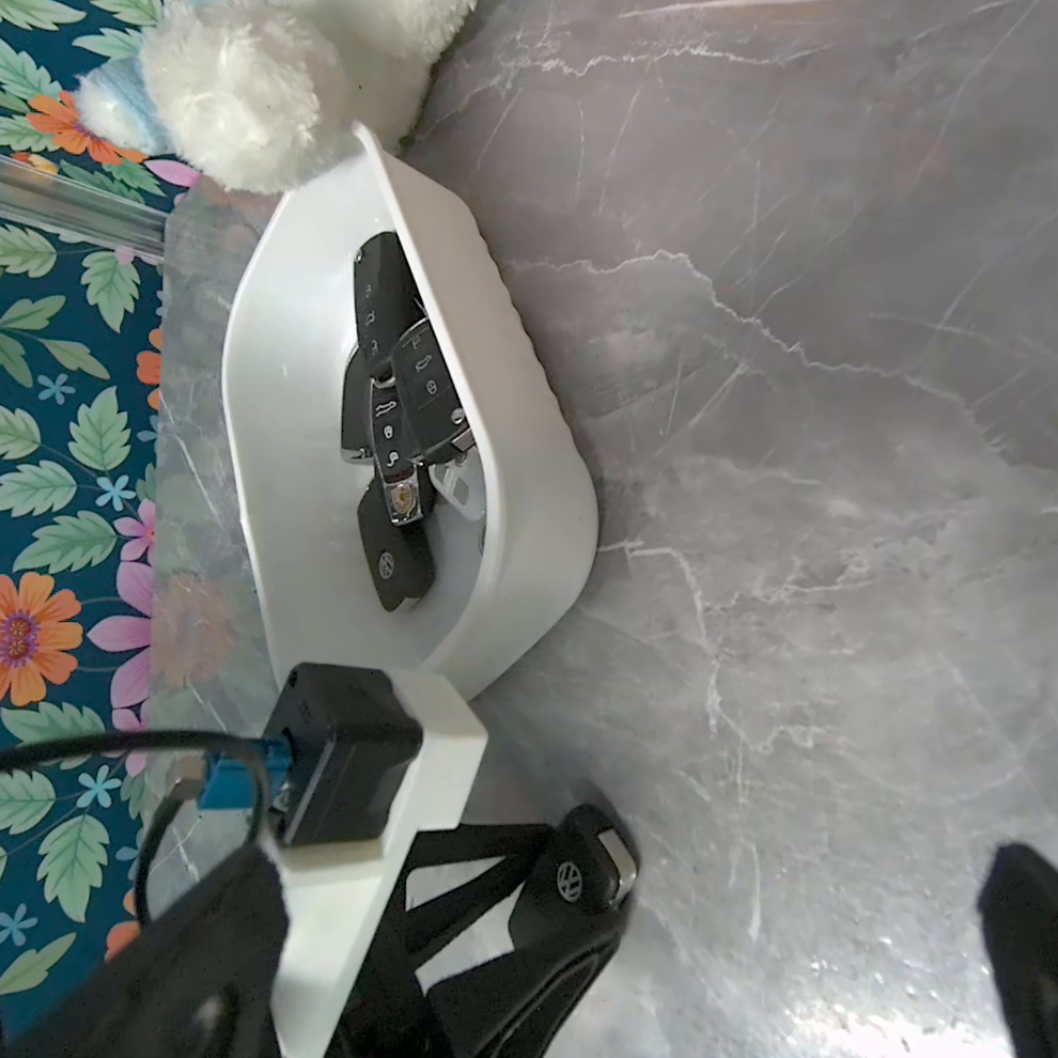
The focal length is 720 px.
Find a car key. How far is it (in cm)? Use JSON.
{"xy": [398, 548], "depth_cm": 33.7}
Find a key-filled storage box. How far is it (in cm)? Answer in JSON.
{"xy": [511, 561], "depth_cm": 22.8}
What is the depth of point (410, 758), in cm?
16.7
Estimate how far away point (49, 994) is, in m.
0.592
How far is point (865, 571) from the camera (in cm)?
21.3
